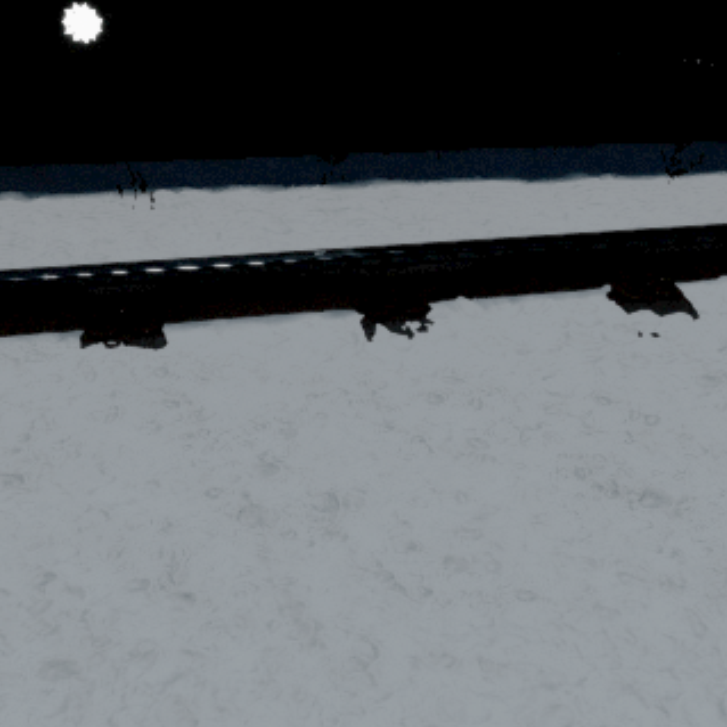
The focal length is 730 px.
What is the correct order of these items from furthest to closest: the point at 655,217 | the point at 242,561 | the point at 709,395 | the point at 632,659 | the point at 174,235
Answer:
the point at 655,217
the point at 174,235
the point at 709,395
the point at 242,561
the point at 632,659

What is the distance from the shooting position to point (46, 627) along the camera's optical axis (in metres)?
1.51

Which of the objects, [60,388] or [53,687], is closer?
[53,687]

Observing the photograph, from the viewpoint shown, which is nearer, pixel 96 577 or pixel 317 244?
pixel 96 577

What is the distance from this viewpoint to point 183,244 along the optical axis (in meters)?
2.84

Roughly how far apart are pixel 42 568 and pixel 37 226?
1847mm

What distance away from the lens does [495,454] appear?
6.78ft

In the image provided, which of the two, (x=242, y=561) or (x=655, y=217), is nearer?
(x=242, y=561)

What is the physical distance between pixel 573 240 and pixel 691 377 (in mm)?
646

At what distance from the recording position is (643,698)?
4.89 ft

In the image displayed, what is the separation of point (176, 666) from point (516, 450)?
1.09 meters

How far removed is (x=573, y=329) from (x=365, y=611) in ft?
4.61

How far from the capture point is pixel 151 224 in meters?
3.01

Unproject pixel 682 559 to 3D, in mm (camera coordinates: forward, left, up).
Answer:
(1824, -766, -473)

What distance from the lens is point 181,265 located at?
7.84 feet

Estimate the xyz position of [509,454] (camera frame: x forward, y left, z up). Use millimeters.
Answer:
(2073, -401, -253)

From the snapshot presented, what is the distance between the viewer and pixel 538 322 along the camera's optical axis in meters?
2.62

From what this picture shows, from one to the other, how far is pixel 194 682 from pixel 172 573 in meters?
0.28

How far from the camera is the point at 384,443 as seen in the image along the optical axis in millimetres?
2072

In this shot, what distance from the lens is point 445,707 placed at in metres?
1.44

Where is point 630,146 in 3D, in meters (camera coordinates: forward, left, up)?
(4.51, -1.61, 1.32)

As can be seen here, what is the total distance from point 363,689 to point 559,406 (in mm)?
1122

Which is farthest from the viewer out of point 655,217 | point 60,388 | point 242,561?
point 655,217
